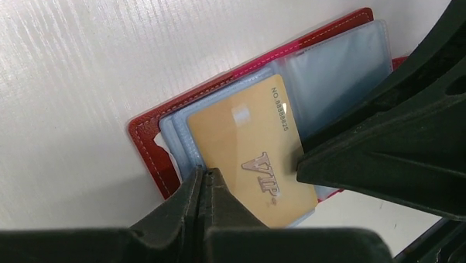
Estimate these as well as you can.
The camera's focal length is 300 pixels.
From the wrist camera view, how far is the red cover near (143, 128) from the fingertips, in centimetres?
About 3.8cm.
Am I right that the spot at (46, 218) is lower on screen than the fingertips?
Yes.
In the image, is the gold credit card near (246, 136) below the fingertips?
No.
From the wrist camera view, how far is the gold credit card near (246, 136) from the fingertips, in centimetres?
About 2.7cm.
